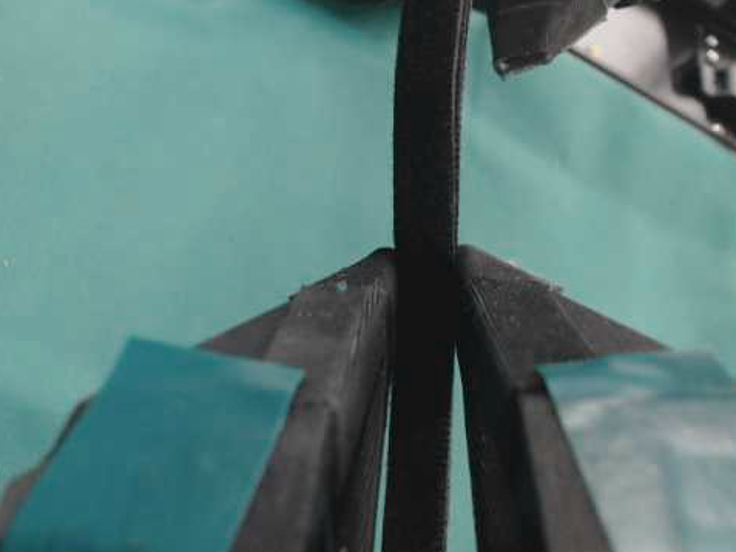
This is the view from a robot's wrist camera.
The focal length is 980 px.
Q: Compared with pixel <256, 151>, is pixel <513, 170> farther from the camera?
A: Yes
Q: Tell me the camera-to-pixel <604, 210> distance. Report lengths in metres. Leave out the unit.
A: 0.623
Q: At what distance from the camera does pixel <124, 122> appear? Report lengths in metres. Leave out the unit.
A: 0.468
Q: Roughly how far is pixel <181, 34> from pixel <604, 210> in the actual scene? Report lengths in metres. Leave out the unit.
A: 0.285
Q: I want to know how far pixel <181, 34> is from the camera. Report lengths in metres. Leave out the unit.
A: 0.516
